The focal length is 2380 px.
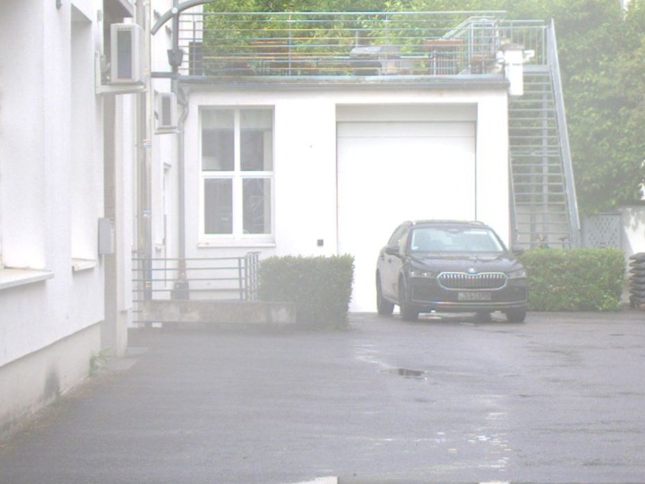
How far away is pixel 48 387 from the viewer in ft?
55.2

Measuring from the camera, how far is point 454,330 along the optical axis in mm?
30599

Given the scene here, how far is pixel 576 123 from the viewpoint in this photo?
51.9m

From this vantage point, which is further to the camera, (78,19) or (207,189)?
(207,189)

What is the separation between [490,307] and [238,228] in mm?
8491

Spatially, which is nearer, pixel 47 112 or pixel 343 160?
pixel 47 112

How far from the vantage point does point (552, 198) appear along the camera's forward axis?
47.0m

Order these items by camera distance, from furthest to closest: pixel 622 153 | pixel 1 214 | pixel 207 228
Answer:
pixel 622 153 → pixel 207 228 → pixel 1 214

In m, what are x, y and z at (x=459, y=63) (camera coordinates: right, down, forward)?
(2.92, -3.76, 50.53)

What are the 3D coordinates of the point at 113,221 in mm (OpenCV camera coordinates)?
(-1852, -181, 21041)

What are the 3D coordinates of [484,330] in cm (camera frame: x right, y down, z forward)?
(211, 114, 3088)

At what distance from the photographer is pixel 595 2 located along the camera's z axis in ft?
170

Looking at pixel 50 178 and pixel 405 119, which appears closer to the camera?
pixel 50 178

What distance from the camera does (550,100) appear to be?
48219 mm

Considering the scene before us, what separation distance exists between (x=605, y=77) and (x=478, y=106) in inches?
431

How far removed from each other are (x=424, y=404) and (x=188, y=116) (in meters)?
17.0

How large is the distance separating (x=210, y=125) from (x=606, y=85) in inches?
540

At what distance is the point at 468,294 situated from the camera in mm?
33903

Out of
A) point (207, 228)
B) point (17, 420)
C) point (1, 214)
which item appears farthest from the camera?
point (207, 228)

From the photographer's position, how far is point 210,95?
40.9m

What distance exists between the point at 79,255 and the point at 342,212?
895 inches

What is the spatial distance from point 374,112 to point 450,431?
26.0 meters

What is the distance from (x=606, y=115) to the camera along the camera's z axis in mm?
51727
